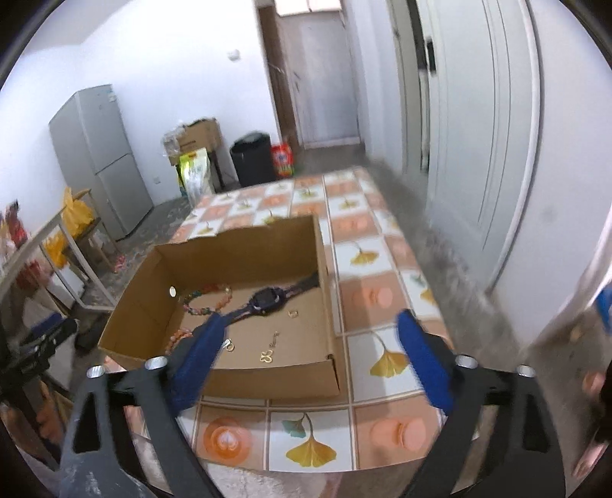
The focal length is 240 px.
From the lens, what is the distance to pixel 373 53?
1.355 metres

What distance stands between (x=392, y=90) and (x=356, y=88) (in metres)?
1.027

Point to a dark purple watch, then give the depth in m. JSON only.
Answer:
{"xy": [268, 299], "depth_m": 0.351}

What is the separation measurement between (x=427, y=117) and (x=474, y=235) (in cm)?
110.1

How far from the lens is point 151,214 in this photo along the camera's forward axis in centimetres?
200.5

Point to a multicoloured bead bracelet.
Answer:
(207,299)

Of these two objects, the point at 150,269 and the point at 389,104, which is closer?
the point at 150,269

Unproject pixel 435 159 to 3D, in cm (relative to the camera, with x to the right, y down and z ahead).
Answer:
(62.6, -47.0, 101.2)

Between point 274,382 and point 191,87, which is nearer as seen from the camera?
point 274,382

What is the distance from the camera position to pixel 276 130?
1.915m

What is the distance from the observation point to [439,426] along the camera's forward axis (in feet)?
0.535

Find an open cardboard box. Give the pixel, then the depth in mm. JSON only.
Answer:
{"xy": [237, 253], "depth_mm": 367}

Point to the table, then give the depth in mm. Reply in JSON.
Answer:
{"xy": [383, 291], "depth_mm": 328}

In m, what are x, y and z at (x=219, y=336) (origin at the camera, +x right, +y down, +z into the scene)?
(-0.042, 0.038, 0.096)

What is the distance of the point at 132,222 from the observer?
177.4 cm

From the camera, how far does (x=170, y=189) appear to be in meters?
2.108

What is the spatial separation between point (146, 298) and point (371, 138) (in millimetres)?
2136

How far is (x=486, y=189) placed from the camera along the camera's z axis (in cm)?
66.9

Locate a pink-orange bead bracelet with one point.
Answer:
(178,339)

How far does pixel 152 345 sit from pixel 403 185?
1734 millimetres

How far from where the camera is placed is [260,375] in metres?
0.169

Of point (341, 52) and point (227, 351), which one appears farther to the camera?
point (341, 52)
